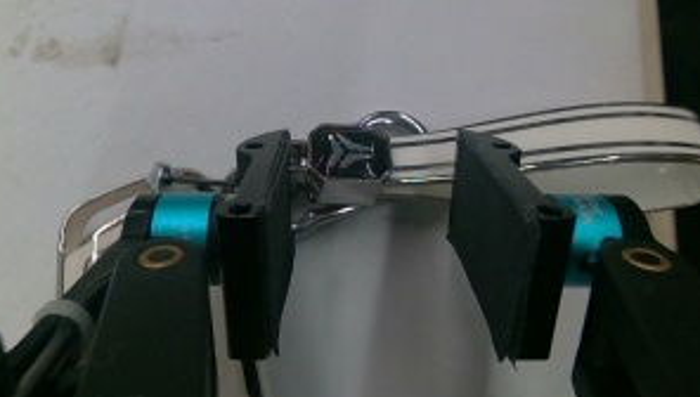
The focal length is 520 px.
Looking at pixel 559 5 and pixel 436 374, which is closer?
pixel 436 374

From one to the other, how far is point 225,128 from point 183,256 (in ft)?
0.216

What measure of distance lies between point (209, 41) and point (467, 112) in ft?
0.234

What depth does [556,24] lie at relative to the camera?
140 millimetres

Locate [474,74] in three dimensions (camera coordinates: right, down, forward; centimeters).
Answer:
(3.3, -3.3, 13.6)

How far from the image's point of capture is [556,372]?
12.0cm

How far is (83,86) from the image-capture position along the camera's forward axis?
5.17 inches

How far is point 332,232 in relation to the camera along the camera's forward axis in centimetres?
12.5

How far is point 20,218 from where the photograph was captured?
123 millimetres

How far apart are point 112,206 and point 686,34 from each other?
281 millimetres

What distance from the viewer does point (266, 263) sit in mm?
77

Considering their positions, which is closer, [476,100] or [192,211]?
[192,211]

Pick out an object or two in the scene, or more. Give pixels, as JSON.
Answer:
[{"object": "key ring", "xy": [348, 161]}]

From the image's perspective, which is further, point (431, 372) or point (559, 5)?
point (559, 5)

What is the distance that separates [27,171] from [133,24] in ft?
0.156

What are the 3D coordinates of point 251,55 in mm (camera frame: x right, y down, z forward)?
(-26, -39, 135)

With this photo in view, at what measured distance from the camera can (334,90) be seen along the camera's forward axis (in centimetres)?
13.3

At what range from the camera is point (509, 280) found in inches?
3.17
